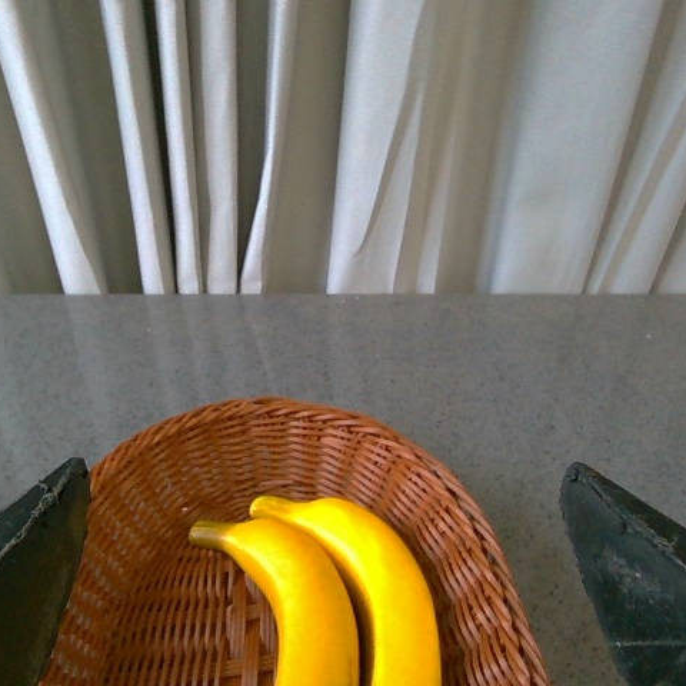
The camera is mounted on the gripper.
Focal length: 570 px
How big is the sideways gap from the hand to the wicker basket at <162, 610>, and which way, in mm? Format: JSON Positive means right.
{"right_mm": -75}
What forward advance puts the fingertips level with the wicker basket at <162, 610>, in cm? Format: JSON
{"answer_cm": 12.8}
